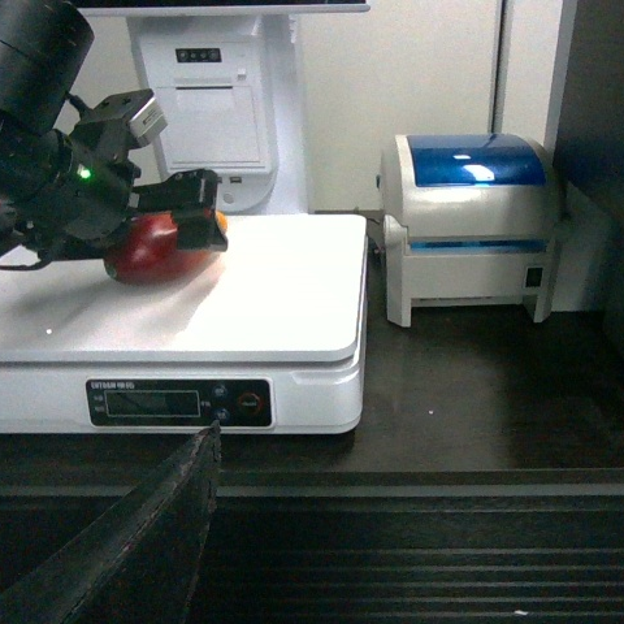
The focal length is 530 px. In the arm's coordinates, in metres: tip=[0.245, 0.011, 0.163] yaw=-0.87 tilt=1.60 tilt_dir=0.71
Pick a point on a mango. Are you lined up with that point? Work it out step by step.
Mango: at (150, 250)
Spot straight below the gripper: below the image
Gap right in the image ≈ -0.196 m
Gap up in the image ≈ 0.304 m
Image right, in the arm's axes = (cos(yaw), sin(yaw)) = (cos(-0.87), sin(-0.87)) = (0.645, -0.764)
Image up, in the arm's axes = (-sin(yaw), cos(yaw)) = (0.764, 0.645)
Move = gap right × image right + gap up × image up = -0.196 × (0.645, -0.764) + 0.304 × (0.764, 0.645) = (0.106, 0.346) m
New position = tip + move = (0.245, 0.011) + (0.106, 0.346) = (0.351, 0.357) m
Distance to move = √(0.106² + 0.346²) = 0.362 m
Lined up (within 0.02 m)? 0.362 ≥ 0.02, so no
